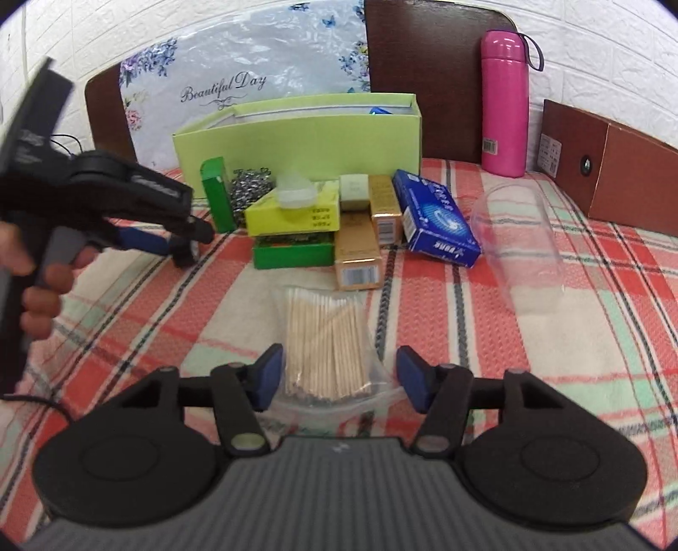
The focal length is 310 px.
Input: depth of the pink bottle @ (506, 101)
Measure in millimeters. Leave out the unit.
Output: 308
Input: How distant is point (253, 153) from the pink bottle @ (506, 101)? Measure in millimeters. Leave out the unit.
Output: 312
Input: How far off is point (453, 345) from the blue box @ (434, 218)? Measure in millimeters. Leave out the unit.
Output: 104
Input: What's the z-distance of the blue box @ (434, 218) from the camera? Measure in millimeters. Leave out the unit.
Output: 235
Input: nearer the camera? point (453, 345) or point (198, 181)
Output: point (453, 345)
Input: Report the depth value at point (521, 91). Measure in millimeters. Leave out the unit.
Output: 294
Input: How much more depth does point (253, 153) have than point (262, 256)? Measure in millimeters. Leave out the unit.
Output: 77
